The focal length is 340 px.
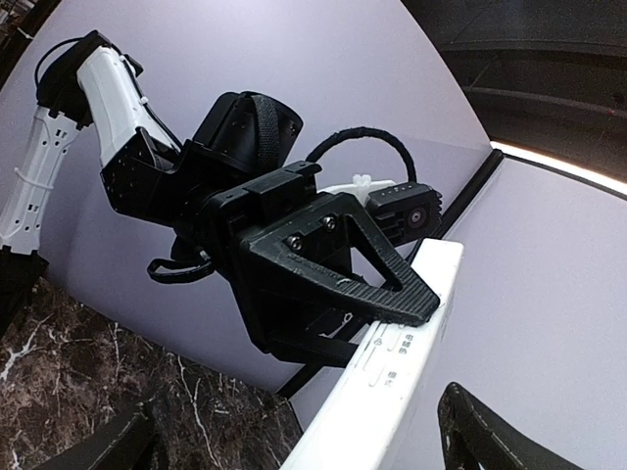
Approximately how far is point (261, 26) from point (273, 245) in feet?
1.882

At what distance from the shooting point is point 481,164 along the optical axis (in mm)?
858

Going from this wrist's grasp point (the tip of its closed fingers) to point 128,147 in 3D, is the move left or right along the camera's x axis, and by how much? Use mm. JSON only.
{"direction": "left", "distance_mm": 147}

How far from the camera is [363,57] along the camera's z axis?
0.633 m

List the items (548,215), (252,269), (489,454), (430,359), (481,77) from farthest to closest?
1. (481,77)
2. (548,215)
3. (252,269)
4. (430,359)
5. (489,454)

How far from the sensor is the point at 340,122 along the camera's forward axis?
676 mm

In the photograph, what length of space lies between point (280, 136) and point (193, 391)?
0.598 meters

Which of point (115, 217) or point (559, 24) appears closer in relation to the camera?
point (115, 217)

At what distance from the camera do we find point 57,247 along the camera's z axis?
557 mm

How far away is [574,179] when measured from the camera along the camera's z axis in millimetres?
638

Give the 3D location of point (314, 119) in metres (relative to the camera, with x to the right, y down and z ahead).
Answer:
(0.021, -0.235, 0.654)

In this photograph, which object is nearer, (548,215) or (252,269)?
(252,269)

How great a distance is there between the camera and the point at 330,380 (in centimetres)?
85.1

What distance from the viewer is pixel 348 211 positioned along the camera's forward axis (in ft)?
0.503

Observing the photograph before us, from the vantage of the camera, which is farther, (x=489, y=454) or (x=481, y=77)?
(x=481, y=77)

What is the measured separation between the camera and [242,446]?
0.578 m

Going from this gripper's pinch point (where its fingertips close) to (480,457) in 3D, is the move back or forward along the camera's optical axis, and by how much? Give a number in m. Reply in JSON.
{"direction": "back", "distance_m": 0.031}

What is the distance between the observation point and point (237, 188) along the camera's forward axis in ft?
0.499

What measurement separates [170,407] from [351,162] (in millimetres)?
683

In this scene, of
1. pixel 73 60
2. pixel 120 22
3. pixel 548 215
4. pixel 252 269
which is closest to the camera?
pixel 252 269

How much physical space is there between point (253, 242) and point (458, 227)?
83.9cm

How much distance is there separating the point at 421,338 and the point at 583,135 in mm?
2755

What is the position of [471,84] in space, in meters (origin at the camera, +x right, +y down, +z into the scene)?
(1.572, -1.419, 2.668)

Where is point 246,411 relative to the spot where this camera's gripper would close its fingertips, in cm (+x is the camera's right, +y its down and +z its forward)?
(-13.4, 35.3, 59.8)

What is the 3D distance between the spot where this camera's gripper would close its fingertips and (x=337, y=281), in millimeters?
48

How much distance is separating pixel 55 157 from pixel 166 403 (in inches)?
16.37

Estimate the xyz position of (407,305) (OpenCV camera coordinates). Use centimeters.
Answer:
(3.7, 2.5, 11.5)
